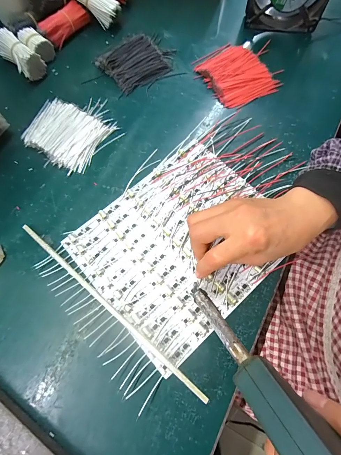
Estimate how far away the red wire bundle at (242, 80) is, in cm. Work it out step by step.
Edge pixels: (203, 79), (263, 48)
Real size ≈ 10.8 cm
Size in pixels = √((263 − 203)² + (79 − 48)²) = 68 px
Focal length ≈ 250 px
Depth = focal length × real size ÷ size in pixels = 250 × 10.8 ÷ 68 = 39.7 cm
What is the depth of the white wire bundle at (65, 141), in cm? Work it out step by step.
Edge pixels: (106, 100), (56, 165)
Real size ≈ 12.0 cm
Size in pixels = √((106 − 56)² + (165 − 100)²) = 82 px
Depth = focal length × real size ÷ size in pixels = 250 × 12.0 ÷ 82 = 36.6 cm
